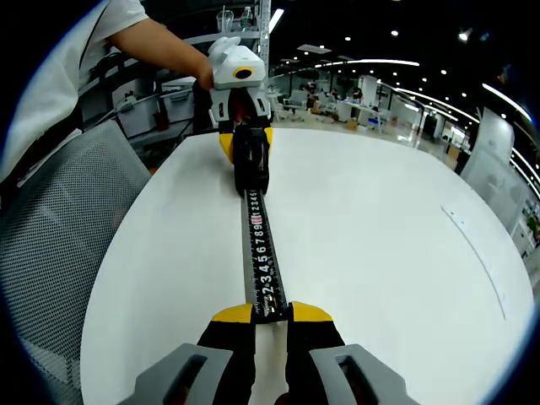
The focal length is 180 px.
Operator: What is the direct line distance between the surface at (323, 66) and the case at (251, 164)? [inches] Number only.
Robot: 238.0
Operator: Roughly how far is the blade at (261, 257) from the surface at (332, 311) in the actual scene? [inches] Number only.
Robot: 3.0
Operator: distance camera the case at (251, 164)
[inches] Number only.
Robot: 8.4
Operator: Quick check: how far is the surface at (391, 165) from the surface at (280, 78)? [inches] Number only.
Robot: 221.2
